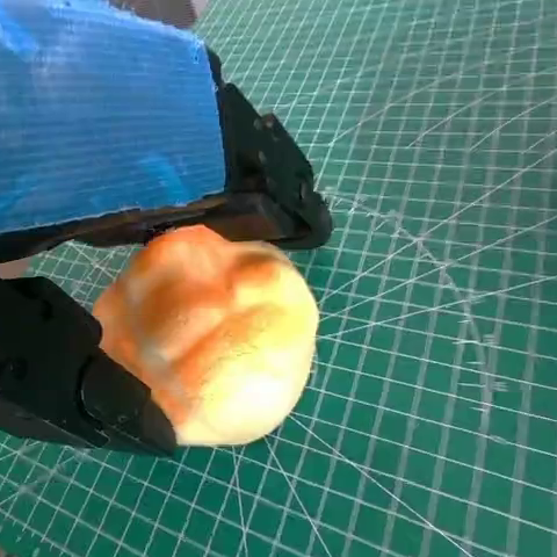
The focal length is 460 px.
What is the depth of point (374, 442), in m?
0.14
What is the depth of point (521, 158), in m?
0.18
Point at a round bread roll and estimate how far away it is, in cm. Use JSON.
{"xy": [208, 318], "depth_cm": 13.1}
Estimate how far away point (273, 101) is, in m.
0.25
